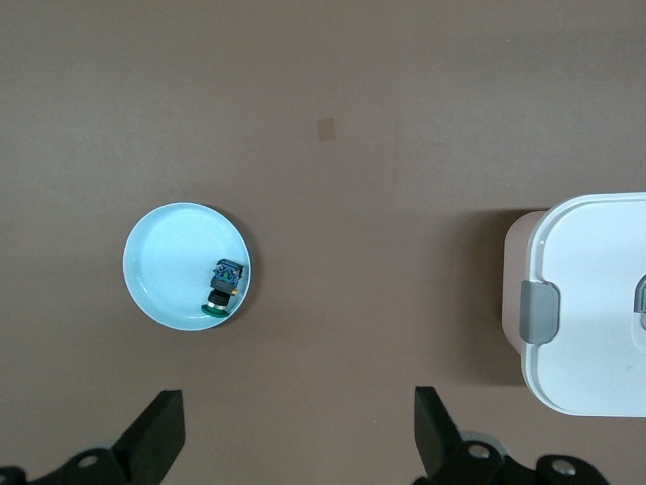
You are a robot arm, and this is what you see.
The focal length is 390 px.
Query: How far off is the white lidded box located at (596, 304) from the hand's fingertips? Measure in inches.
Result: 14.6
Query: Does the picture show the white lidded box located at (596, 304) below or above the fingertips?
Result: above
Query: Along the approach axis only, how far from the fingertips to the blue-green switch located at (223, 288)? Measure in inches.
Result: 14.8
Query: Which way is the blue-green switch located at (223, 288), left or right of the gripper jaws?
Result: left
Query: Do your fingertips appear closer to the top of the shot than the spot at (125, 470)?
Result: yes
